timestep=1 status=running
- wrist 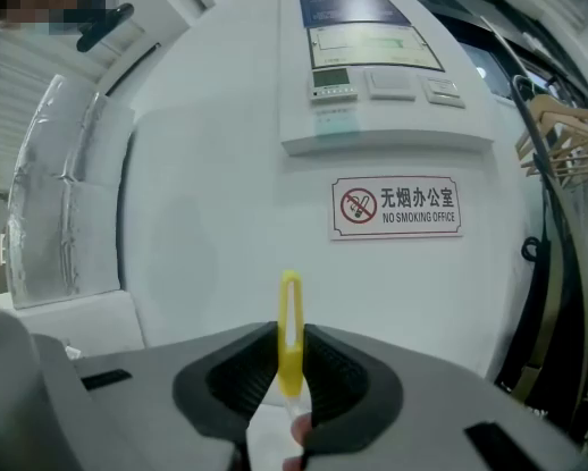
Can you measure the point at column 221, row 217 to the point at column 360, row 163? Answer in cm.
30.3 cm
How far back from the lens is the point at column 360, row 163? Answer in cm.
29.9 cm
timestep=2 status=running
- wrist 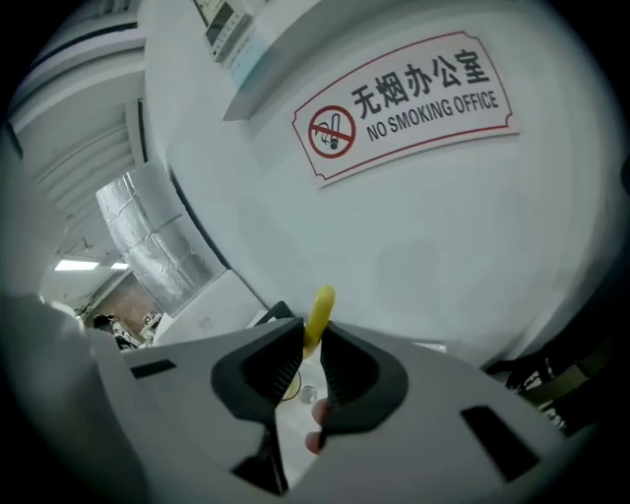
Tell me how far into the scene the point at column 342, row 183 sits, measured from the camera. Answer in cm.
19.1 cm
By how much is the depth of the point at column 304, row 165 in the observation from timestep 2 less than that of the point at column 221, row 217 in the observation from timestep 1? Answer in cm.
15.5 cm
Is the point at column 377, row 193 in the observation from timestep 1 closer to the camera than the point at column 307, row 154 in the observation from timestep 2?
nope
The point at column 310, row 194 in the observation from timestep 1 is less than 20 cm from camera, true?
nope
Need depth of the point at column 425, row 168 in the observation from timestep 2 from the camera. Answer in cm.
12.7 cm
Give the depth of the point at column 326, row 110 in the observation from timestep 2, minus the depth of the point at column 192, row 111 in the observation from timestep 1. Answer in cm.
-26.5 cm
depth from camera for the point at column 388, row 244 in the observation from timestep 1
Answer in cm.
27.8 cm
